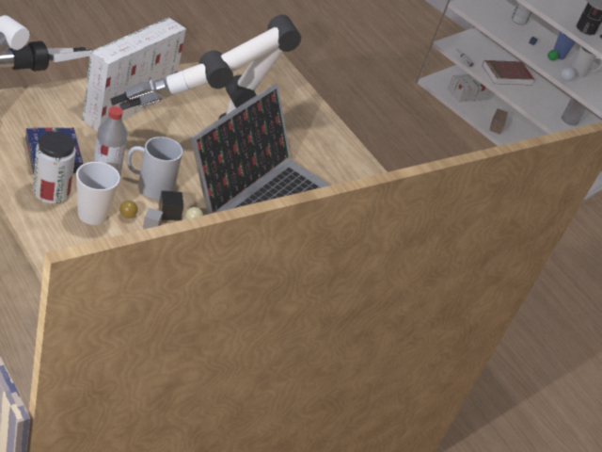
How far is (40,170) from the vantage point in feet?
6.801

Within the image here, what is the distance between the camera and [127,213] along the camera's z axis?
7.000ft

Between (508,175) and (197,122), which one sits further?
(197,122)

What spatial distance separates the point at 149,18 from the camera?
3866 millimetres

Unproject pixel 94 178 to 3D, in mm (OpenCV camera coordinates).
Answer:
(-446, -103, 2118)

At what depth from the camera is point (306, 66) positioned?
3.895 m

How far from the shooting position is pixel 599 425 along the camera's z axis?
2.894 m

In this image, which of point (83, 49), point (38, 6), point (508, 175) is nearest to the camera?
point (508, 175)

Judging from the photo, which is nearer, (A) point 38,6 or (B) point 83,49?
(B) point 83,49

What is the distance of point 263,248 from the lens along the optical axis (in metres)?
1.505

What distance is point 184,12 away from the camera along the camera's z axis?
12.992ft

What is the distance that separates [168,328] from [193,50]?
2421mm

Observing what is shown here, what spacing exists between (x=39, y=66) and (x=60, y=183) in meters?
0.391

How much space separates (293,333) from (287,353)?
58 millimetres

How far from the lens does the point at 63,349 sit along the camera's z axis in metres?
1.411

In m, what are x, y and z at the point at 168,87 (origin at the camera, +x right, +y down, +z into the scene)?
(-0.300, -0.315, 2.225)

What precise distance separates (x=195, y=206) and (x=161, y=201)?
96 mm

